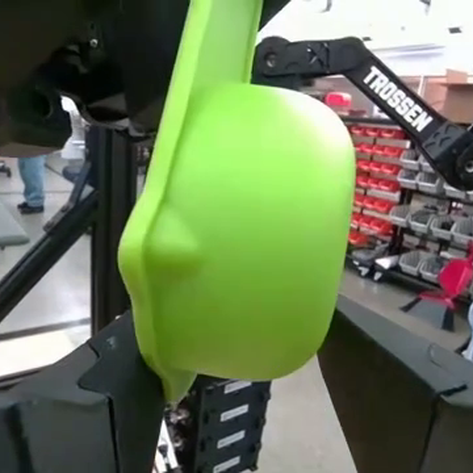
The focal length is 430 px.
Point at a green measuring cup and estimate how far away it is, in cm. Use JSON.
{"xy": [234, 242], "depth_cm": 6.6}
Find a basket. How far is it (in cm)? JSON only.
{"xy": [442, 224], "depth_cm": 312.6}
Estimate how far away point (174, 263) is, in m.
0.065
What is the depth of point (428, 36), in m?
3.529
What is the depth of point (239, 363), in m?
0.077
